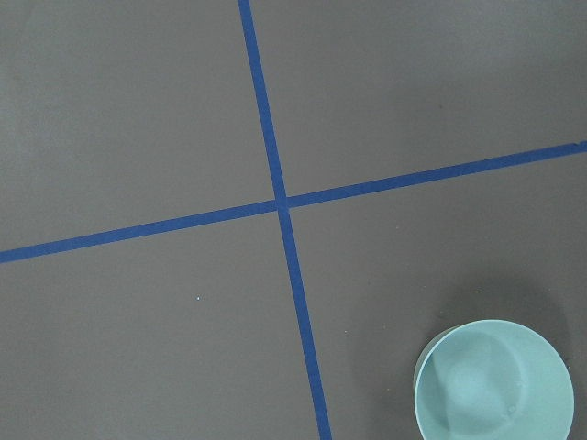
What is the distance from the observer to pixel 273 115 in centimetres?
39.1

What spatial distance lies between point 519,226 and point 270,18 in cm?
29.9

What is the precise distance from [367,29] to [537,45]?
6.30 inches

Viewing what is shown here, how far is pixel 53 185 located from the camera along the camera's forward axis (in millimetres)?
387

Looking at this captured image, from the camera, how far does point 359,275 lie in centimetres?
38.3

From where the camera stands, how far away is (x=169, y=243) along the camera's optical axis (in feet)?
1.261

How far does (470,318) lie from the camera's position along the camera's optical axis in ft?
1.252

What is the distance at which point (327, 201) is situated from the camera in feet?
1.270

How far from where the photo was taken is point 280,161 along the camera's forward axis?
1.276ft

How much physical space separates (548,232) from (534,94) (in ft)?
0.419

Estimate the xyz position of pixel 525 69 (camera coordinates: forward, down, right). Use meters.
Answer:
(0.394, -0.142, 0.215)

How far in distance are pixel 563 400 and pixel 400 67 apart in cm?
32.2

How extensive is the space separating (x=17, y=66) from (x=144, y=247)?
20.7 cm

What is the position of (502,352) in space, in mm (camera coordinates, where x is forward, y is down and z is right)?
(376, 116, 184)

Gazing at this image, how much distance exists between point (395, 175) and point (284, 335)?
0.176 m

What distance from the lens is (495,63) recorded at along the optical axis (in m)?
0.394

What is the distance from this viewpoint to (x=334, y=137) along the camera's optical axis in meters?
0.390

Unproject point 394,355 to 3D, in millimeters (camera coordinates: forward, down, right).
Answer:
(380, 119, 90)
